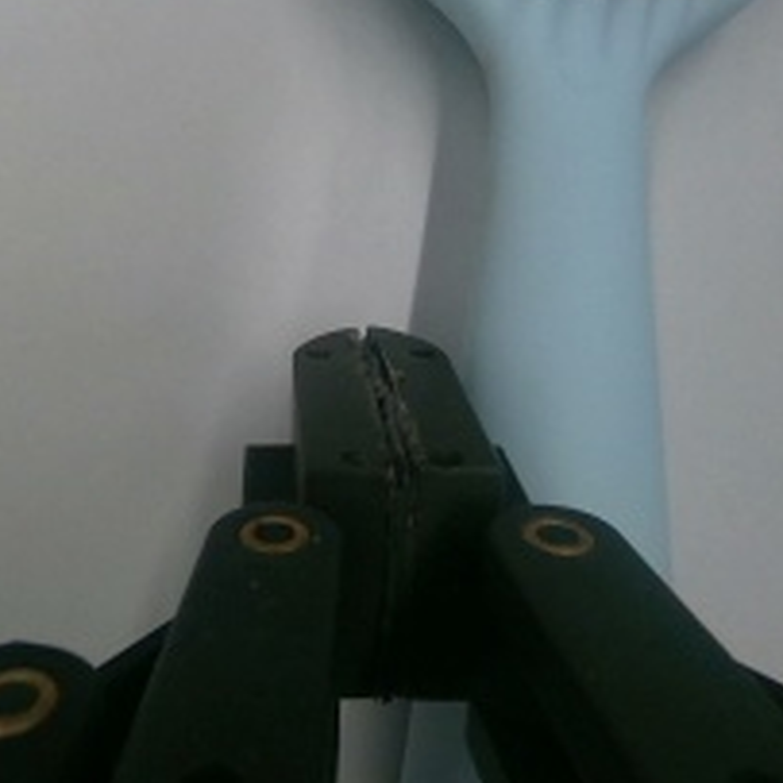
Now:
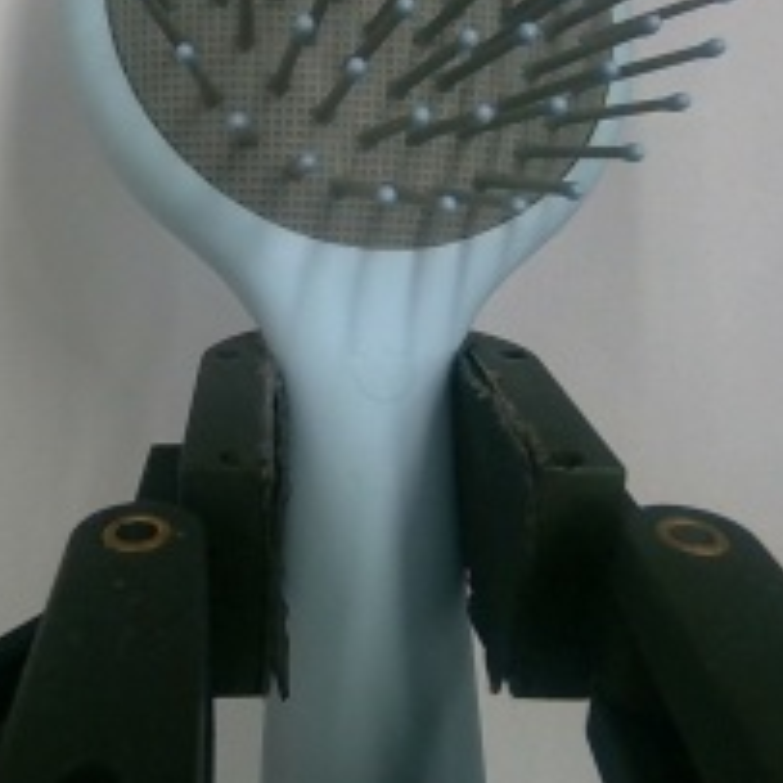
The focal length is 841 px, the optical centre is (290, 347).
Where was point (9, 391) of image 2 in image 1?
[89, 154]
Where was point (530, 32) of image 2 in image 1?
out of view
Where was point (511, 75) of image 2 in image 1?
out of view
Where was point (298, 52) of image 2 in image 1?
out of view
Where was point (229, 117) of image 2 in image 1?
out of view
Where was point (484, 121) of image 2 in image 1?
out of view
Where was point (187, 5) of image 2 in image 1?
out of view
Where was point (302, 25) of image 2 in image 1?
out of view
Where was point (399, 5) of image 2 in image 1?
out of view
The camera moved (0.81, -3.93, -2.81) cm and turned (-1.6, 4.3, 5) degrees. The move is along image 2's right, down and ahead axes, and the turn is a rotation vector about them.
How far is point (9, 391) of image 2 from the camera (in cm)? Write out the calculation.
In image 1: (89, 154)
Lens distortion: small
With the camera's turn undone = (89, 154) rotated by (1.6, -4.3, -5) degrees = (2, 146)
Disparity in y = 146 - 391 = -245 px
Pixels from centre = 146 - 347 = -201 px
Depth = (focal length * move down - pixels from centre * move ahead) / disparity = (841 * (-3.93) - (-201) * (-2.81)) / (-245) = (-3305.13 - 564.81) / (-245) = -3869.94 / (-245) = 15.8 cm
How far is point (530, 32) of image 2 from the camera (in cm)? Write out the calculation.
In image 1: out of view, so can't triangulate
Depth: about 8.4 cm
